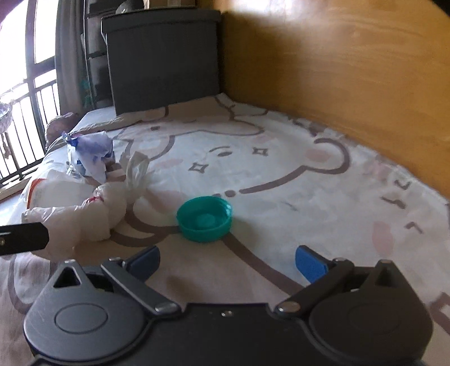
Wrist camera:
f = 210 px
The knotted white plastic bag at pixel (93,208) and the cartoon-bear cover at pixel (281,157) are 25.1 centimeters apart.
From the image, the width of the teal cap is estimated at 5.0 centimeters.
The blue-printed plastic wrapper at pixel (90,155) and the teal cap at pixel (205,219) sit about 15.3 centimeters from each other.
As for the dark box-like cabinet and the teal cap, the farther away is the dark box-like cabinet.
